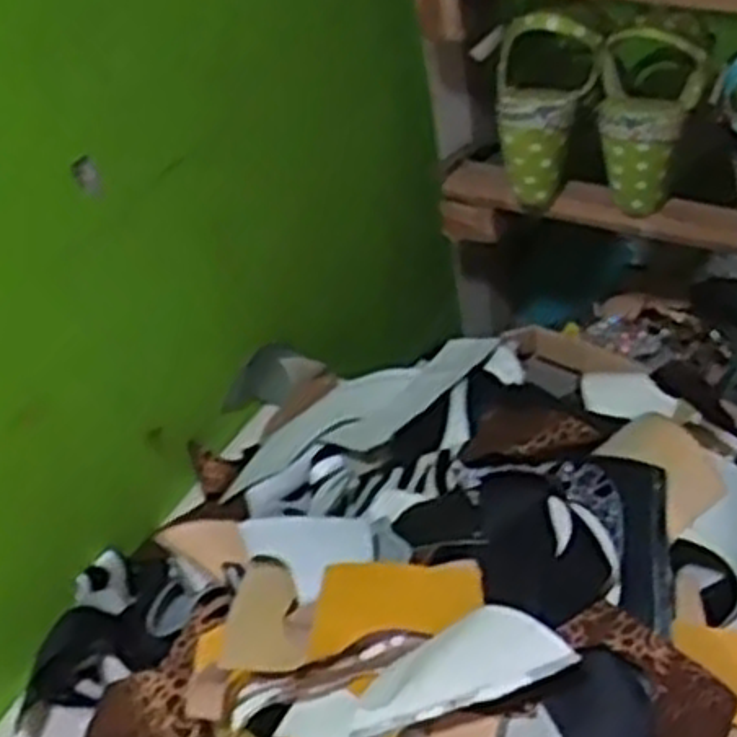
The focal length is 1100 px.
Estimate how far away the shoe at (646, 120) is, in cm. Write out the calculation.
Opposite edges: (686, 36), (620, 210)
True size across the view: about 13.8 cm
Apparent size = sqrt((686 - 620)^2 + (210 - 36)^2) = 186 px
Distance from the camera = focal length * true size / apparent size = 1100 * 13.8 / 186 = 81.6 cm
